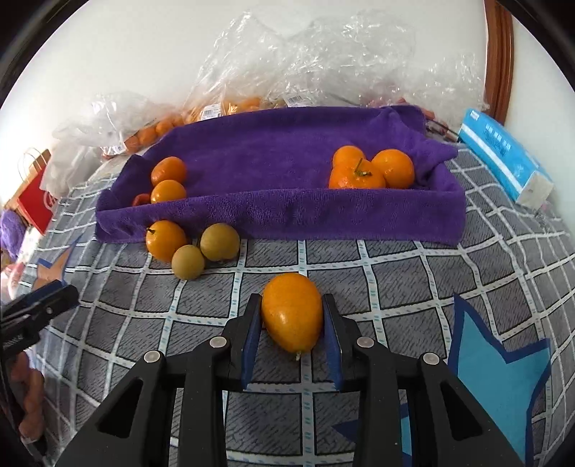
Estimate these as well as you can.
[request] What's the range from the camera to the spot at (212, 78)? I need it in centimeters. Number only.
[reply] 30.7
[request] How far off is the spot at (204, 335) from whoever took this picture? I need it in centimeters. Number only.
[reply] 11.5
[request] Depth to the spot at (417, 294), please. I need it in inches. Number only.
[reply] 4.7
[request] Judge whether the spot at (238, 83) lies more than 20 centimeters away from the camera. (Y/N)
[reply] Y.
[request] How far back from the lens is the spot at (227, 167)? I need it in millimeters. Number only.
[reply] 229
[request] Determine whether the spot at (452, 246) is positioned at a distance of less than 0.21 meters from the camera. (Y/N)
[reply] Y.
